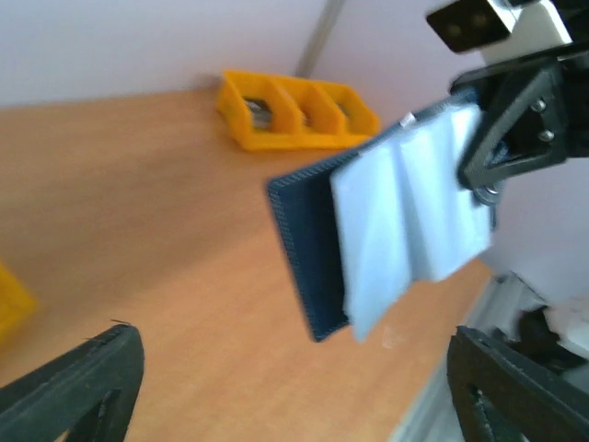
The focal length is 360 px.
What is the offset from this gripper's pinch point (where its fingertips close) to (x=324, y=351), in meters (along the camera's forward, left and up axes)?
(0.393, -0.044, -0.147)

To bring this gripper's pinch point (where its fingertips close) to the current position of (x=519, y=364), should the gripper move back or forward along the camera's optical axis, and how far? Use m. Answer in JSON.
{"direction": "back", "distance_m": 0.025}

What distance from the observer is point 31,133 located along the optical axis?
525 mm

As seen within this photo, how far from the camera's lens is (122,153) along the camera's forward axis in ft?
1.875

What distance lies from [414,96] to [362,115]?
127 millimetres

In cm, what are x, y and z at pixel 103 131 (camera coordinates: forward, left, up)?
(58.4, 30.7, 14.2)

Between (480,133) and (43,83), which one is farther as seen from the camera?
(43,83)

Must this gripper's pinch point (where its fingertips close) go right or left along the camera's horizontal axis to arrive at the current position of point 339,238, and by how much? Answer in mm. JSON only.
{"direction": "right", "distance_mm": 25}

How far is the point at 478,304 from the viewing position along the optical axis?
688mm

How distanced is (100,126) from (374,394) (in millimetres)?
584

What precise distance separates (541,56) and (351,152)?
149 mm

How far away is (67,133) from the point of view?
1.810 feet

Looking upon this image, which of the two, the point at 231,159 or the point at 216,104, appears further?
the point at 216,104

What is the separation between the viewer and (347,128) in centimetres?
91.5

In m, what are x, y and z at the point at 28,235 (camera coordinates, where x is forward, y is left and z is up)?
(0.429, 0.317, -0.020)

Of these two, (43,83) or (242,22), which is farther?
(242,22)

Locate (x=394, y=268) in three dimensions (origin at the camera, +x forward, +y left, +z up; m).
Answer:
(0.205, -0.058, -0.028)

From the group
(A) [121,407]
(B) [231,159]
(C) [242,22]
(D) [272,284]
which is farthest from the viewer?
(C) [242,22]

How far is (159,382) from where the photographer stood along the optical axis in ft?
1.262

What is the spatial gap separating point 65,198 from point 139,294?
6.80 inches

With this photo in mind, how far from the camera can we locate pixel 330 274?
0.651ft

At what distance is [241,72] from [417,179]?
0.628m

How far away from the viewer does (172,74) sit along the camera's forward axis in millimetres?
708

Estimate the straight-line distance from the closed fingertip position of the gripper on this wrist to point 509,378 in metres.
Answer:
0.049

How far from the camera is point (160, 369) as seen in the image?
393 millimetres

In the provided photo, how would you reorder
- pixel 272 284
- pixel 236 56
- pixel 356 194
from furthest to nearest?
pixel 236 56
pixel 272 284
pixel 356 194

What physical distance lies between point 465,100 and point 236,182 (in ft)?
1.488
